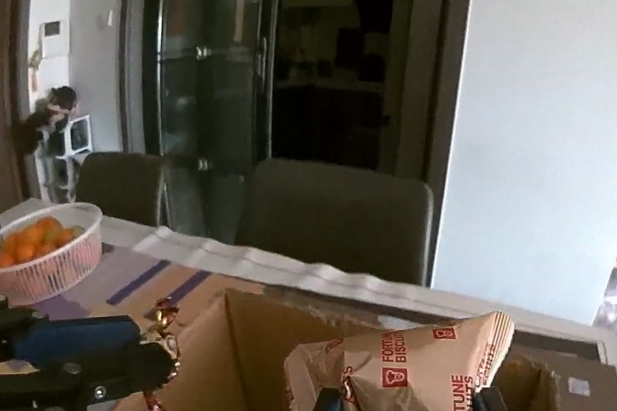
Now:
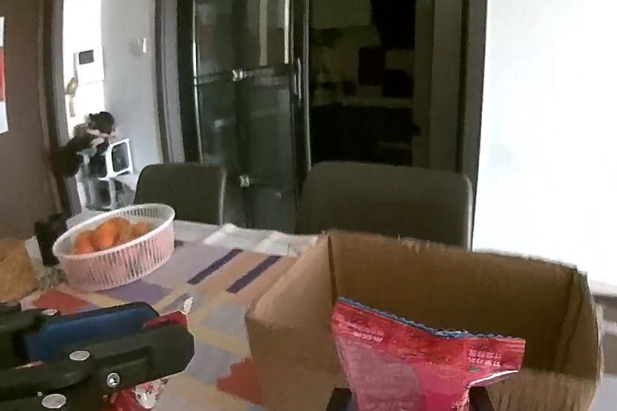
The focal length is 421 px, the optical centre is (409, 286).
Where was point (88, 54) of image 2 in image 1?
[55, 26]
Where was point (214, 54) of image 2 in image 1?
[184, 28]
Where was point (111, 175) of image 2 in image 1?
[69, 154]
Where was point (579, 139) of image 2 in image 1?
[560, 143]
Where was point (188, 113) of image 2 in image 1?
[150, 90]
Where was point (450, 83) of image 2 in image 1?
[425, 73]
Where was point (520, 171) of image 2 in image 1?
[493, 173]
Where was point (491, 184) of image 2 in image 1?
[460, 184]
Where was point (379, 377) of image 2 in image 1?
moved
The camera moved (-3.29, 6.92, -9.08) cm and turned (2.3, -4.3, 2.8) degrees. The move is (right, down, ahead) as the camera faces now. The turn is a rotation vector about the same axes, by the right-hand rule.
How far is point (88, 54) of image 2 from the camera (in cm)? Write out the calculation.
In image 1: (55, 26)
Lens distortion: too large to triangulate
Depth ≈ 153.3 cm
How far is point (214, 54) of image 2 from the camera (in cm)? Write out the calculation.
In image 1: (184, 28)
Lens distortion: too large to triangulate
Depth ≈ 156.4 cm
